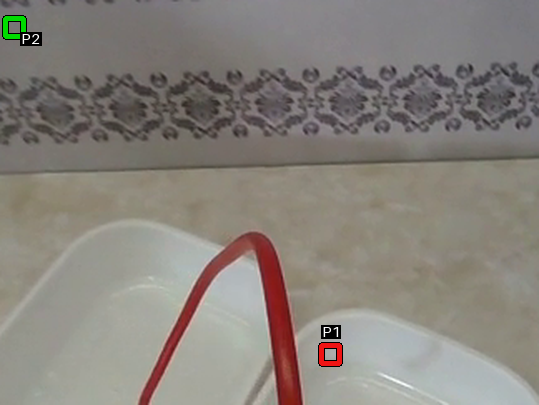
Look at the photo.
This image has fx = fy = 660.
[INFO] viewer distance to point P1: 43.1cm
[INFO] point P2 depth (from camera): 47.7cm
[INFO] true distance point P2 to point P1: 32.3cm
